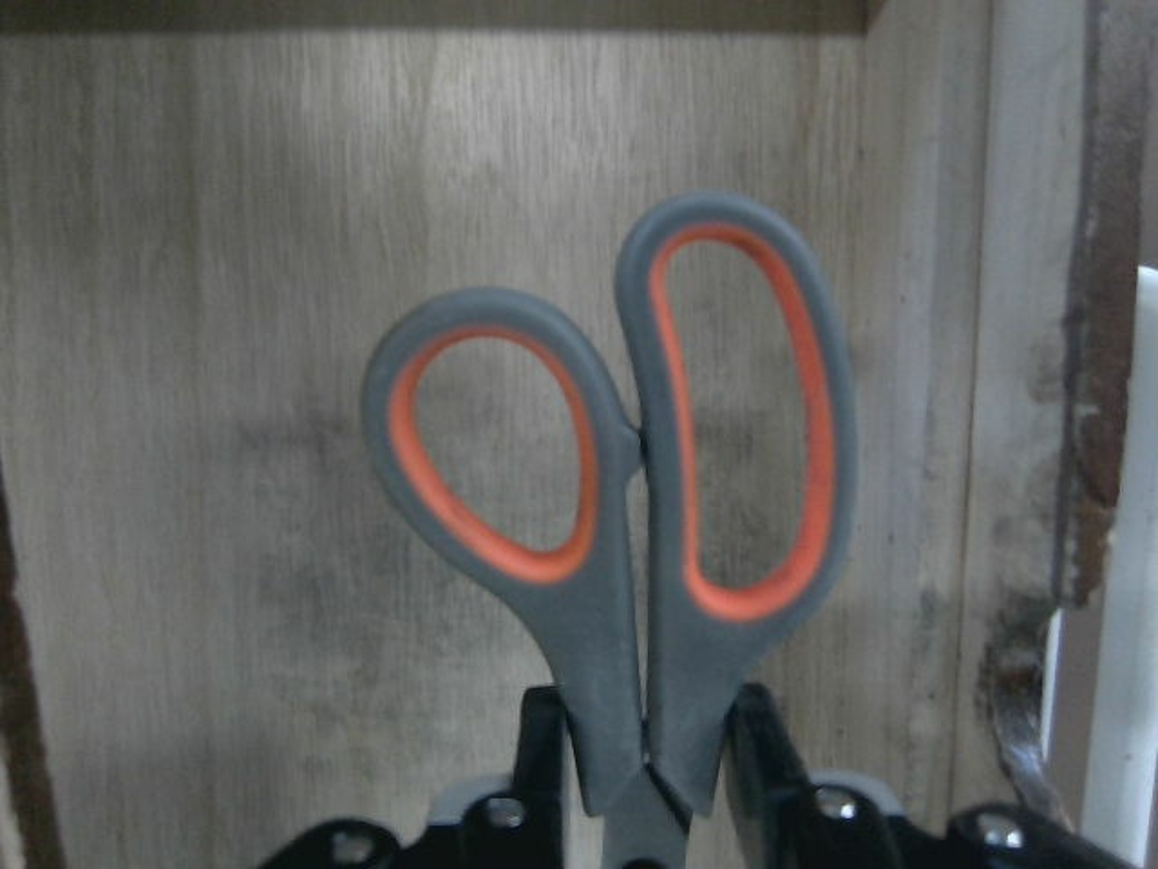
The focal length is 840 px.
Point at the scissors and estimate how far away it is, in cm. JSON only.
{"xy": [648, 768], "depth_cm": 14.7}
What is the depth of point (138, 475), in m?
0.197
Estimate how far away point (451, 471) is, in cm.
20.0
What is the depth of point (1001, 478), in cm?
16.3
